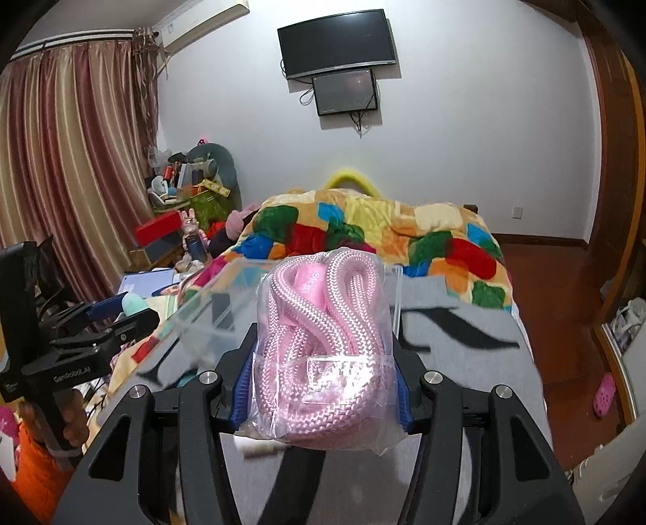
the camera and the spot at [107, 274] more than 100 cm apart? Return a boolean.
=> true
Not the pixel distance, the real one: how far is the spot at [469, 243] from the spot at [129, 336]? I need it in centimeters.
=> 76.3
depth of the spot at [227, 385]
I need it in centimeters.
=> 7.4
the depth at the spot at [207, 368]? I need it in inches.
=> 11.3
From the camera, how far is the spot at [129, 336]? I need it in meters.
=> 0.143
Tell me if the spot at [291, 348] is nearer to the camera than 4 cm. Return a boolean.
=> false
